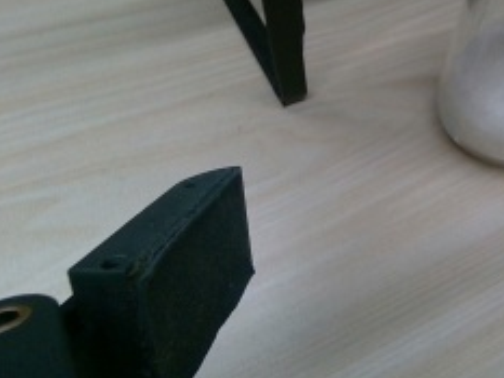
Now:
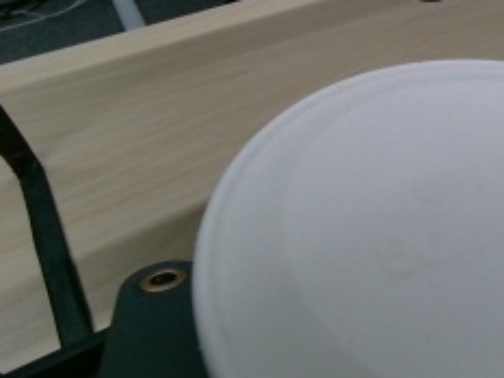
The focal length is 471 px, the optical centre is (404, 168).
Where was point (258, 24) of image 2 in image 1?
out of view
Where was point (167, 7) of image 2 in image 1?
out of view
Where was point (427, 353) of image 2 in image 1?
out of view
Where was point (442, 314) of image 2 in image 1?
out of view
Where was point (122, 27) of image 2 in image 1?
out of view
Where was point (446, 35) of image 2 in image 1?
out of view
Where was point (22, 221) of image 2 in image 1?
out of view
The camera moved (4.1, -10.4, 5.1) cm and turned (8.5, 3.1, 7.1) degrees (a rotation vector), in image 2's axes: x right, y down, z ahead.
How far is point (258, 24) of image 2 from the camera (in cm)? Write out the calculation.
Match in image 1: out of view, so can't triangulate
Depth by eye ≈ 40.9 cm
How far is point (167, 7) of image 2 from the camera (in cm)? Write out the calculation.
Match in image 1: out of view, so can't triangulate
Depth by eye ≈ 173.4 cm
